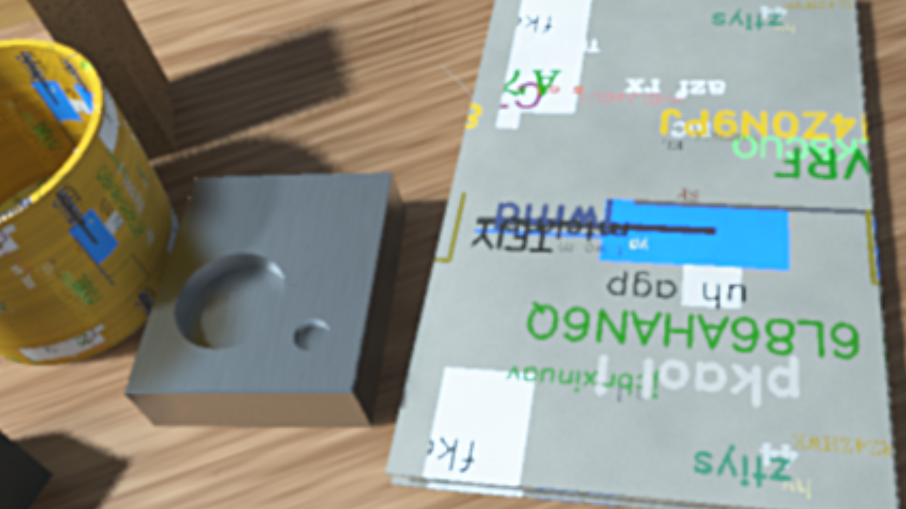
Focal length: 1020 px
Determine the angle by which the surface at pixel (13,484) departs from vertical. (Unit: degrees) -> ~0°
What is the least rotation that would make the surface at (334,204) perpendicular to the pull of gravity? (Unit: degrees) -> ~0°
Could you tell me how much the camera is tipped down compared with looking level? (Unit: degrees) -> ~54°
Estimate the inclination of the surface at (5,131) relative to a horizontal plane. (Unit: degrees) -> ~88°
